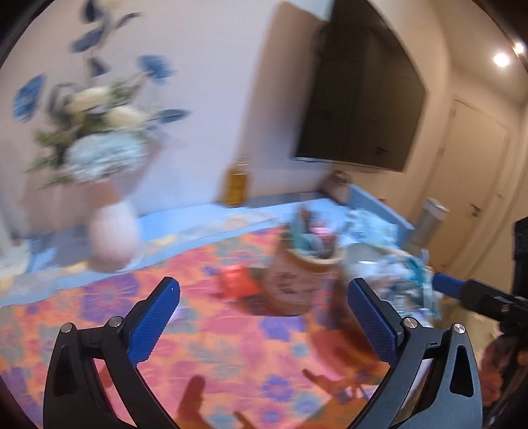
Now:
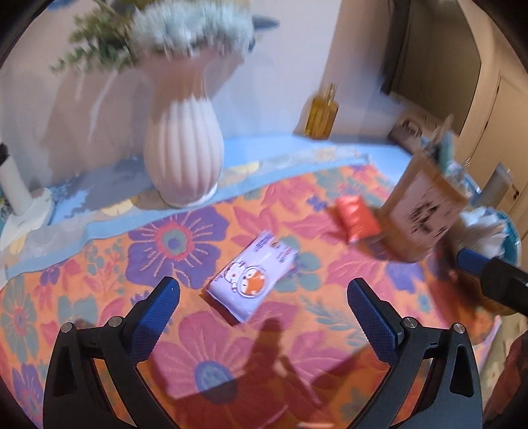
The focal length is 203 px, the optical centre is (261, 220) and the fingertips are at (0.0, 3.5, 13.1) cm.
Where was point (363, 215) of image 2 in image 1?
[244, 280]
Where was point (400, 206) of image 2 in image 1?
[268, 274]
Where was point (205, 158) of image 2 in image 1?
[125, 241]
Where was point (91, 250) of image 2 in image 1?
[60, 296]
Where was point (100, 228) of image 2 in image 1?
[65, 281]
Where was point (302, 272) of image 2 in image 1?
[185, 322]
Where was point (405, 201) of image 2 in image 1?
[270, 271]
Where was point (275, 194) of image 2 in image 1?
[178, 263]
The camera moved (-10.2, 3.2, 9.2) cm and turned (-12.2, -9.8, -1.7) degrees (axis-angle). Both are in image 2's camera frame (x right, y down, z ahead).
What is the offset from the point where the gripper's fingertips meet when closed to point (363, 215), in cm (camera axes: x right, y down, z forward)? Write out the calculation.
In image 1: (244, 280)
Lens distortion: too large to triangulate
Depth by eye ≈ 21.9 cm
Right of the camera ≈ 12.1 cm
Down from the camera ≈ -0.6 cm
From the fingertips = (right, down, depth) − fingertips = (12.1, -0.6, 21.9) − (0.0, 3.5, 13.1) = (12.1, -4.1, 8.8) cm
Between the fingers? no
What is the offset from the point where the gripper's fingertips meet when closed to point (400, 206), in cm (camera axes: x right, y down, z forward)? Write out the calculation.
In image 1: (268, 274)
Lens distortion: too large to triangulate
Depth by eye ≈ 19.3 cm
Right of the camera ≈ 16.0 cm
Down from the camera ≈ -1.6 cm
From the fingertips = (right, down, depth) − fingertips = (16.0, -1.6, 19.3) − (0.0, 3.5, 13.1) = (16.0, -5.1, 6.2) cm
Between the fingers? no
